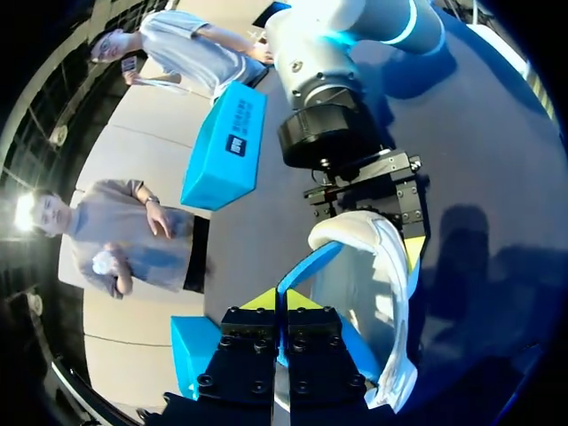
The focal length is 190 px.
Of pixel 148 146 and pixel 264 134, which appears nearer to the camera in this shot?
pixel 264 134

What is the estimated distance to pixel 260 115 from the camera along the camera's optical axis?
1.712 feet

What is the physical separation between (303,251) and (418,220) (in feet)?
0.649

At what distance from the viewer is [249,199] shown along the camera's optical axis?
48.1cm

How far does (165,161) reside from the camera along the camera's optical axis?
1577 millimetres

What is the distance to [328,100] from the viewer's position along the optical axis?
15.1 cm

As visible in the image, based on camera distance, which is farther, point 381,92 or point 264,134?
point 264,134

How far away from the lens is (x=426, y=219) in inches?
6.47

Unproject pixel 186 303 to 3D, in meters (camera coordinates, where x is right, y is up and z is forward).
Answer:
(-0.971, -0.879, 1.585)

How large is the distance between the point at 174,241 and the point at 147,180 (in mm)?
1222

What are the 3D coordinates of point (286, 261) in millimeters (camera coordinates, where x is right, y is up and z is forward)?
(7, -79, 330)

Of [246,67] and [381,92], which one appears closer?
[381,92]

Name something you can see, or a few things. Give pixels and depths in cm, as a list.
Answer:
- thin blue insole (305, 264): 11.9 cm
- white shoe (383, 258): 11.4 cm

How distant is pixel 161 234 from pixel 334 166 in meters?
0.715

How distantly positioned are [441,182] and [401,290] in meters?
0.141

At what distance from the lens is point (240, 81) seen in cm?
71.0

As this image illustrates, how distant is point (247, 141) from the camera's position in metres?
0.474

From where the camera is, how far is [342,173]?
6.63 inches
